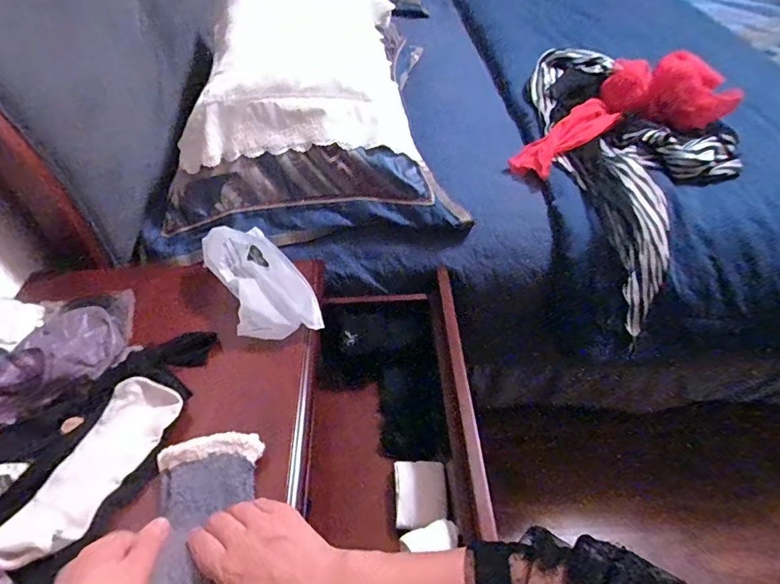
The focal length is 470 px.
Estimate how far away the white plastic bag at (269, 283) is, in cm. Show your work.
Endpoints: (224, 226), (278, 340)
Physical size ≈ 17.7 cm
Size in the image = √((278 - 224)² + (340 - 226)²) = 126 px
Distance from the camera = focal length × physical size / size in the image = 470 × 17.7 / 126 = 66.0 cm
